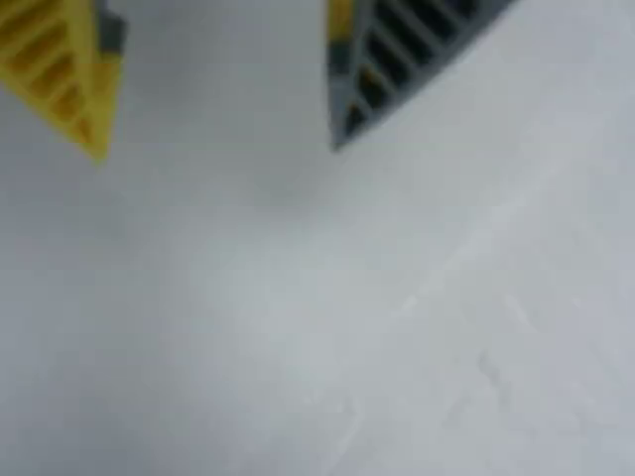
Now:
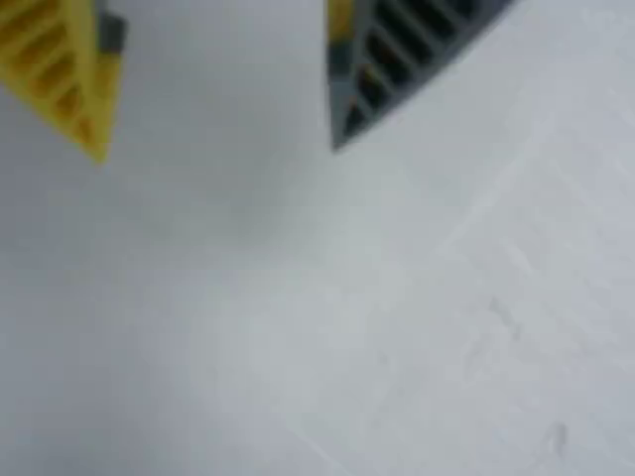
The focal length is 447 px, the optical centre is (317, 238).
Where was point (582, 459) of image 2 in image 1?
out of view
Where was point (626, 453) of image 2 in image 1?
out of view
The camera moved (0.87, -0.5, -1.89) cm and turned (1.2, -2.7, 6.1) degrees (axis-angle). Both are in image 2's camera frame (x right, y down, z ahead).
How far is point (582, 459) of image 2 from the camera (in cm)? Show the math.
In image 1: out of view, so can't triangulate
Estimated depth: about 17.2 cm
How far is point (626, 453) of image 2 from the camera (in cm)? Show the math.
In image 1: out of view, so can't triangulate
Estimated depth: about 17.4 cm
